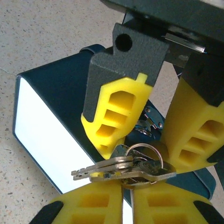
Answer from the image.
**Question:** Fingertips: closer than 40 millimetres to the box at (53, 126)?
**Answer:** no

